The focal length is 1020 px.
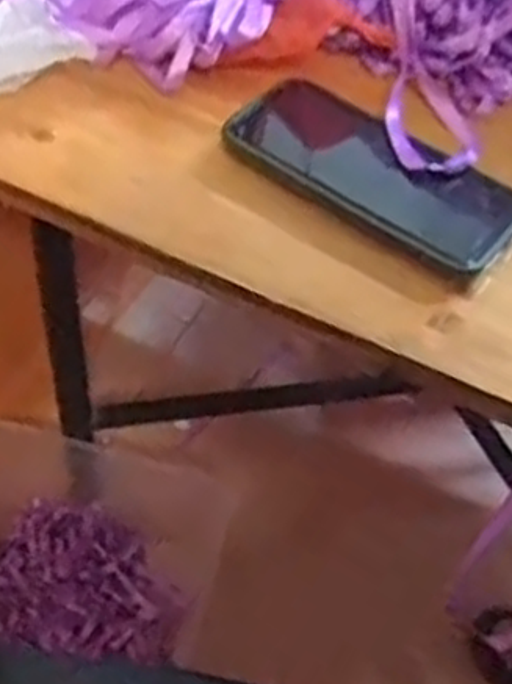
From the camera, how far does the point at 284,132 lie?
60.9 centimetres

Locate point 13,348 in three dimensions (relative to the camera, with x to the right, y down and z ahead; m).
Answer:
(-0.275, 0.007, 1.138)

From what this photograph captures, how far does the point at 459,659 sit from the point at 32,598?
0.507 meters

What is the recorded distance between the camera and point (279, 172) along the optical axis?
55.6 cm

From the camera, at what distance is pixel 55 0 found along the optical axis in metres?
0.609

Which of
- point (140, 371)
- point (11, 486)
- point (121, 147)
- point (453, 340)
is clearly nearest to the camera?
point (453, 340)

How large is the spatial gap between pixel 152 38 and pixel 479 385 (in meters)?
0.285

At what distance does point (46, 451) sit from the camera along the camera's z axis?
1.200 meters

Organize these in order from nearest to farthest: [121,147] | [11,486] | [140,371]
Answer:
[121,147]
[11,486]
[140,371]

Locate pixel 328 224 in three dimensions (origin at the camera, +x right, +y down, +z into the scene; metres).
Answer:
(0.038, -0.062, 0.543)

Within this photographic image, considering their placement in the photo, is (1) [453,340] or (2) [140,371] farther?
(2) [140,371]

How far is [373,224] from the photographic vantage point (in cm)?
53.7

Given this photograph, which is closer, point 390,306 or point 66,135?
point 390,306

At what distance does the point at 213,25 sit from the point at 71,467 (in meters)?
0.744

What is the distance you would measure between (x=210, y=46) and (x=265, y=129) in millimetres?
58

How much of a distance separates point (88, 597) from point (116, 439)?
194mm

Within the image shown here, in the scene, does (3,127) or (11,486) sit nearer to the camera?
(3,127)

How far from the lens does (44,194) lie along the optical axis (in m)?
0.561

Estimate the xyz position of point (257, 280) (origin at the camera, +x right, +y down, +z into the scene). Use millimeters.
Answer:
(1, -31, 524)

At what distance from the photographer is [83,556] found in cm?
120.3

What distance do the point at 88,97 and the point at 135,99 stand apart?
28mm

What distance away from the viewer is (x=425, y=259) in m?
0.531

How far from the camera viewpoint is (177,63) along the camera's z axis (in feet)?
1.993
